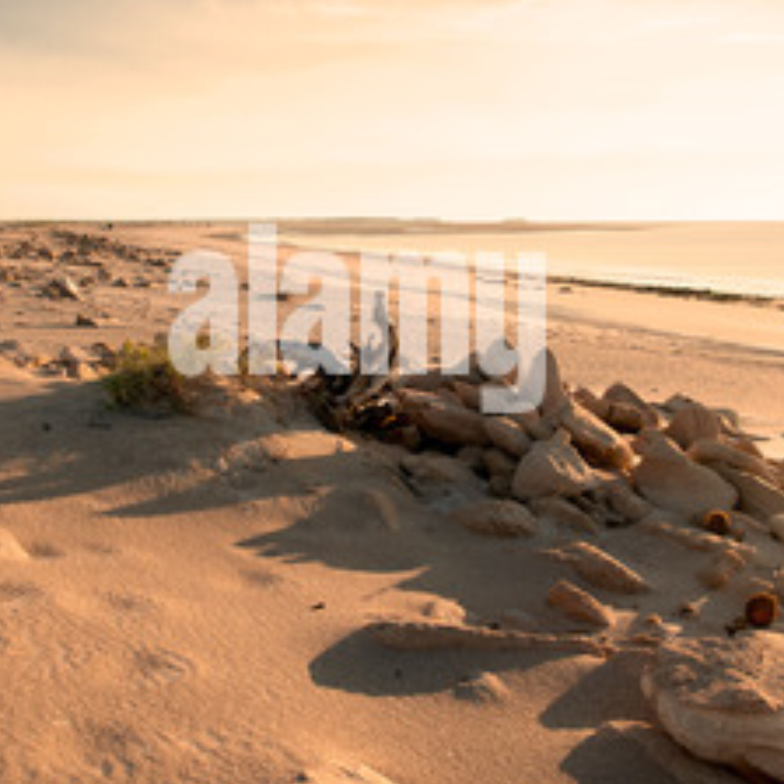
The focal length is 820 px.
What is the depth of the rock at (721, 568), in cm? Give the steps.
Endpoints: (736, 551), (704, 588)
True size ≈ 27.4 cm
Size in pixels = √((736 - 704)² + (588 - 551)²) = 49 px
Depth = focal length · true size / size in pixels = 820 · 27.4 / 49 = 458.5 cm
